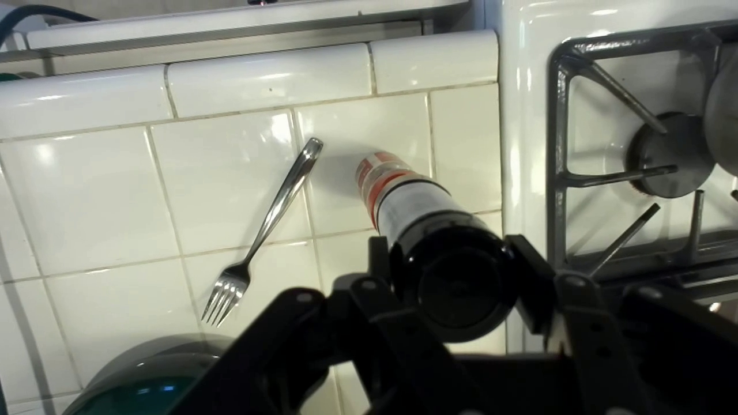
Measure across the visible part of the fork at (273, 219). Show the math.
Physical span ≈ 18.1 cm
Edge pixels: (206, 322), (323, 145)
Apparent span = sqrt((323 - 206)^2 + (322 - 145)^2) = 212 px
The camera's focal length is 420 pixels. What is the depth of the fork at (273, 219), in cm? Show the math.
Depth = focal length * physical span / apparent span = 420 * 18.1 / 212 = 35.9 cm
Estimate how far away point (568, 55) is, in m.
0.347
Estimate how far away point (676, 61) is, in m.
0.387
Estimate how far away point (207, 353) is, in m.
0.355
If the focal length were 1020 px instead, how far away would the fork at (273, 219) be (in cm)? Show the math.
Depth = focal length * physical span / apparent span = 1020 * 18.1 / 212 = 87.1 cm
